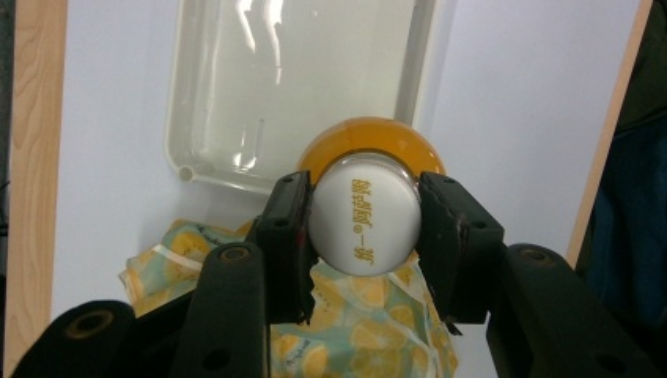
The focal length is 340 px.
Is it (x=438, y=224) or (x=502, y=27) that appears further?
(x=502, y=27)

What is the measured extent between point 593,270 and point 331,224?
0.410 metres

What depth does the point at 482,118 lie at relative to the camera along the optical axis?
29.6 centimetres

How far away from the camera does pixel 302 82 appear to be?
0.997 ft

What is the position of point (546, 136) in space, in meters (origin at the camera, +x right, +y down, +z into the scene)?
(0.183, -0.046, 0.292)

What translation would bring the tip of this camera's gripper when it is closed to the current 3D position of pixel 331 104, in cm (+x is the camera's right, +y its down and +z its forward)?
(-1.2, -8.3, 19.0)

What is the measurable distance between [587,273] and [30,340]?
64.7 cm

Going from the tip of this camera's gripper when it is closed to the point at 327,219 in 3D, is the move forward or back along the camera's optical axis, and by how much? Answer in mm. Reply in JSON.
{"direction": "back", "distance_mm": 19}

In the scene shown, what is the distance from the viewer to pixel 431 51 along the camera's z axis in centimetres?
29.3

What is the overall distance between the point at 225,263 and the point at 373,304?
7.86 inches

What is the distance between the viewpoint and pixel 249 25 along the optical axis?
30.2 cm

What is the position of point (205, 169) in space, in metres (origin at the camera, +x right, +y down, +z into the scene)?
(-0.115, -0.018, 0.307)

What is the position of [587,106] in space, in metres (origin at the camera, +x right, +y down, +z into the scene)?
(0.214, -0.070, 0.285)

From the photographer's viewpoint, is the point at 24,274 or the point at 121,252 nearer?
the point at 121,252

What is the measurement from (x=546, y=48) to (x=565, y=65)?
0.84 inches

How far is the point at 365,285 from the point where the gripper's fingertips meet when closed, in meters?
0.153

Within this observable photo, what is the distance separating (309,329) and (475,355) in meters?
0.179

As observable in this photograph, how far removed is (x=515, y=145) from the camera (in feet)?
0.970

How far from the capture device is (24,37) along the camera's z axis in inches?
13.77

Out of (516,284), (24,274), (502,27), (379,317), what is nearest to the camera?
(516,284)

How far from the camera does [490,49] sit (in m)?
0.287

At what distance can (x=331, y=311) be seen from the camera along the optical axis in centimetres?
25.7

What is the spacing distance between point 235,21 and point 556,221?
0.336 meters

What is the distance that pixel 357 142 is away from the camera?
0.115 meters

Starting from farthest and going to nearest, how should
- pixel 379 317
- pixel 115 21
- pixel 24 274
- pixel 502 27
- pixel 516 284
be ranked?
pixel 24 274 > pixel 115 21 > pixel 502 27 > pixel 379 317 > pixel 516 284

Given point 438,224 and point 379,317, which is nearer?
point 438,224

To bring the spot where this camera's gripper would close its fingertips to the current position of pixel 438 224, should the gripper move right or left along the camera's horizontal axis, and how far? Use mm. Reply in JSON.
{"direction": "right", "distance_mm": 17}
